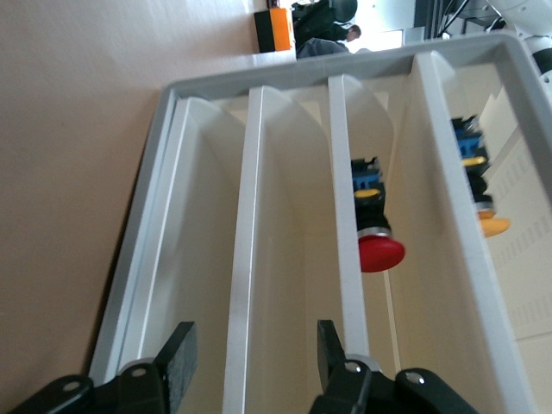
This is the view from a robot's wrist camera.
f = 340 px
Prompt: Compute the depth of the drawer seen at (237, 285) in camera coordinates. Roughly is fine. Say it as you would aloud.
Response: Twenty centimetres

Prompt: Which is more close to camera, pixel (523, 100) or pixel (486, 250)?
Response: Pixel (486, 250)

Prompt: camera to pixel (444, 200) distance pls
Roughly is fine. Say it as you would aloud.
Response: Twenty centimetres

Prompt: Is the separation between pixel (472, 352) and the camera under 8 centimetres? (yes/no)
Response: No

Prompt: How far apart, point to point, are the drawer seen at (237, 285) and pixel (472, 352)? Roughly is fine. Say it as you would aloud.
Response: Thirteen centimetres

Prompt: the depth at pixel (322, 326)? Roughly is fine. Say it as you would aloud.
Response: Fifteen centimetres

Prompt: How far from the camera would you say pixel (448, 185) is? Roughly is fine. Say it as you would aloud.
Response: Twenty centimetres

